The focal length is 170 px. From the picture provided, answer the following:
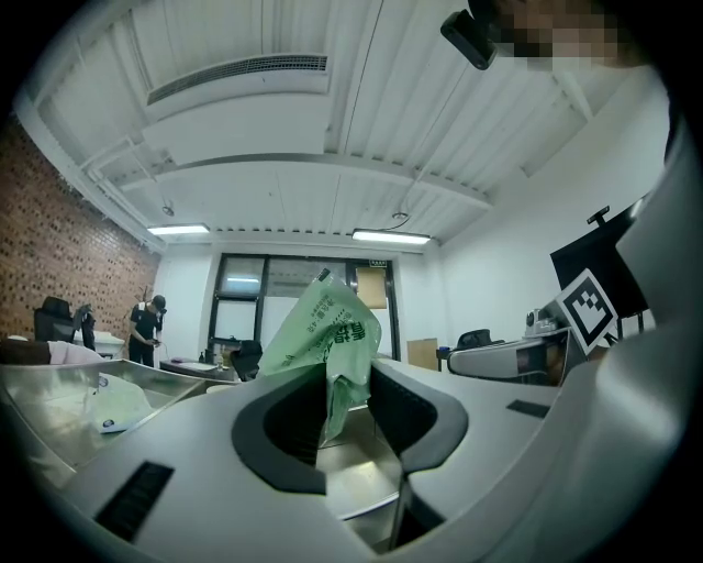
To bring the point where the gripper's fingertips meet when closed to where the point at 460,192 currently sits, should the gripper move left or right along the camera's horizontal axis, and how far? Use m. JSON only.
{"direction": "right", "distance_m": 1.578}

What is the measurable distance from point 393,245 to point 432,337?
2.111 meters

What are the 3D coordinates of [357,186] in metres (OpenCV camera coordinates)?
(0.082, -1.274, 2.046)

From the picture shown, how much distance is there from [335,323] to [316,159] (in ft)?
6.120

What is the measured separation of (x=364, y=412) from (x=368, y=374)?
0.328 meters

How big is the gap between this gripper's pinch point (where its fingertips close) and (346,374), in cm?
2.2

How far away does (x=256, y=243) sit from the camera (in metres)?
2.785

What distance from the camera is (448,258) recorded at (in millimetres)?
3291

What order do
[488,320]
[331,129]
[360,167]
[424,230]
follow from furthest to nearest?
[424,230] → [488,320] → [360,167] → [331,129]

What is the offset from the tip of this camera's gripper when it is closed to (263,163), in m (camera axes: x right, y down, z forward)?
(-0.875, -1.217, 1.209)

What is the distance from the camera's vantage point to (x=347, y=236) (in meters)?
3.272

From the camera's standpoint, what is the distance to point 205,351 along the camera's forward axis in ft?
5.147

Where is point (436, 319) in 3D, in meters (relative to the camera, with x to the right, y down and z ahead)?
(1.752, 0.779, 3.165)

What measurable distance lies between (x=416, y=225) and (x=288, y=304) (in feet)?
9.322

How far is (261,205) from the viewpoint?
2178mm

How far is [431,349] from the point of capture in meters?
3.013

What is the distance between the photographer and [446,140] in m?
1.342

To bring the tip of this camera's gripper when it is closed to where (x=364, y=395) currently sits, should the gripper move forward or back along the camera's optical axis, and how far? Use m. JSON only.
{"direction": "back", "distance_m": 0.022}

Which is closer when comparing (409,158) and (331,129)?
(331,129)

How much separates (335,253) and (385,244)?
1.056 m

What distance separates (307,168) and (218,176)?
46.41 inches

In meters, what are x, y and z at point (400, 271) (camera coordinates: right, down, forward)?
(1.047, -0.226, 3.475)

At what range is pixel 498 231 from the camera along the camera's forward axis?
2.190m

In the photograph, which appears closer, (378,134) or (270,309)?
(378,134)

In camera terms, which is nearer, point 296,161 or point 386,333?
point 296,161

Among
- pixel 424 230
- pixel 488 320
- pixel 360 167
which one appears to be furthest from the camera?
pixel 424 230

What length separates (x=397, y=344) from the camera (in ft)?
10.606
